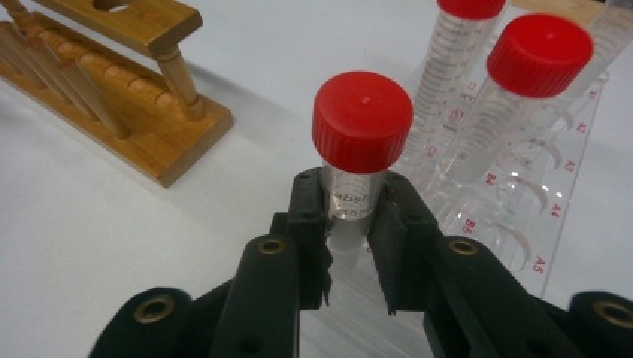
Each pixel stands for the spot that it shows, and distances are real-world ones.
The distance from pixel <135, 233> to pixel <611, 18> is 247 millimetres.
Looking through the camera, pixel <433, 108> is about 139 millimetres away.
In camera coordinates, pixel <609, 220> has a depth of 192 millimetres.
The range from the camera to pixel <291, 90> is 257 millimetres.
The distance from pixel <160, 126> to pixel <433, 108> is 174 millimetres.
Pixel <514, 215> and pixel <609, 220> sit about 129 millimetres from each other.
